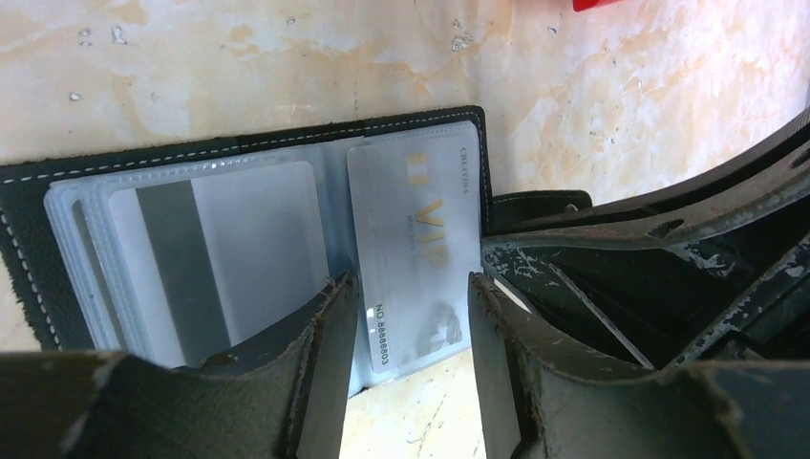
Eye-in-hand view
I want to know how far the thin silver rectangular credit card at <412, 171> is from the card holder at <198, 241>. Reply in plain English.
The distance from the thin silver rectangular credit card at <412, 171> to the card holder at <198, 241> is 7.5 centimeters.
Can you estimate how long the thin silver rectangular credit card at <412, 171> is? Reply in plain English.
At its longest, the thin silver rectangular credit card at <412, 171> measures roughly 9.6 centimeters.
